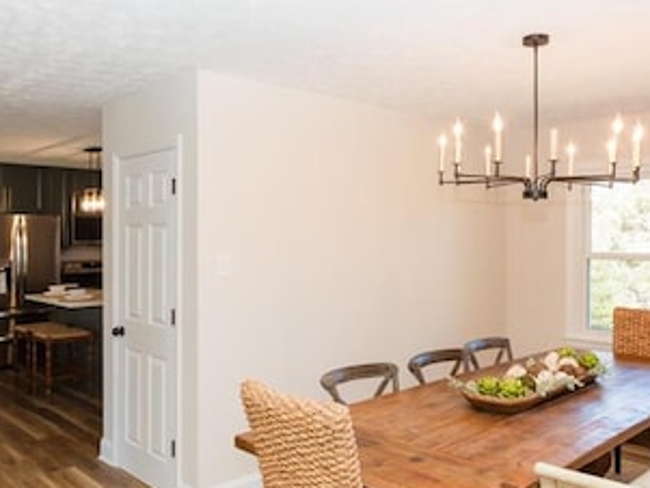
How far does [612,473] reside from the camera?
142 inches

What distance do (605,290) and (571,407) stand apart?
247cm

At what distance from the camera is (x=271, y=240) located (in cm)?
373

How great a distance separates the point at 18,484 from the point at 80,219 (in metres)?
4.56

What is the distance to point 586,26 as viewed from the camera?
2.79 m

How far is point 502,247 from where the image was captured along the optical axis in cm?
530

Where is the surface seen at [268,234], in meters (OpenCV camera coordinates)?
(-0.31, -0.05, 3.72)

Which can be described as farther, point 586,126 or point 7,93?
point 586,126

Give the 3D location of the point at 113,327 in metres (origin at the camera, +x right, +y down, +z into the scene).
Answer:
(-1.29, 0.52, 4.11)

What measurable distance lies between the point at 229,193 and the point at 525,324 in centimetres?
279

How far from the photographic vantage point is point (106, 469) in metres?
4.05

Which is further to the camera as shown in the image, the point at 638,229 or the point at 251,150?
the point at 638,229

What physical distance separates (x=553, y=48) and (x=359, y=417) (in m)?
1.90

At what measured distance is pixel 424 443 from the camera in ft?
7.14

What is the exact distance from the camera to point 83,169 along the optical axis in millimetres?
7964

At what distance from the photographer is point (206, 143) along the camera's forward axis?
11.4 ft

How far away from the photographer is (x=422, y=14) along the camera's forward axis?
265 cm

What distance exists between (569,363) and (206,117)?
7.04 ft

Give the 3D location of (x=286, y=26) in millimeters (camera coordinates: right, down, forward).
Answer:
(-155, -879, 2809)

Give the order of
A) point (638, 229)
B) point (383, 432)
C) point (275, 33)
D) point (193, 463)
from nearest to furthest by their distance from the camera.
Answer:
point (383, 432) < point (275, 33) < point (193, 463) < point (638, 229)

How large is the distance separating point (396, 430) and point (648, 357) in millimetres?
2108

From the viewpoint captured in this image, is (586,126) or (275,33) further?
(586,126)

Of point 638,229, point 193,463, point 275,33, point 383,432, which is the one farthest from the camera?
point 638,229
